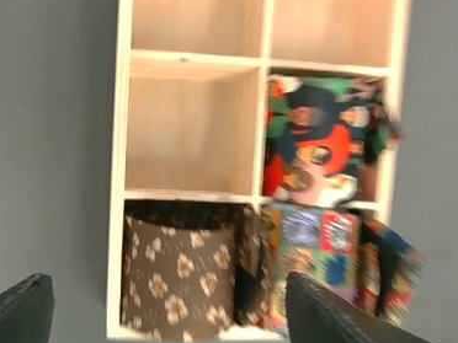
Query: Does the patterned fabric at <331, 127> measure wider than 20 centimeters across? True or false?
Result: false
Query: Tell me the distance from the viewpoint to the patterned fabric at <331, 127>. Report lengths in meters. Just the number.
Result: 0.241
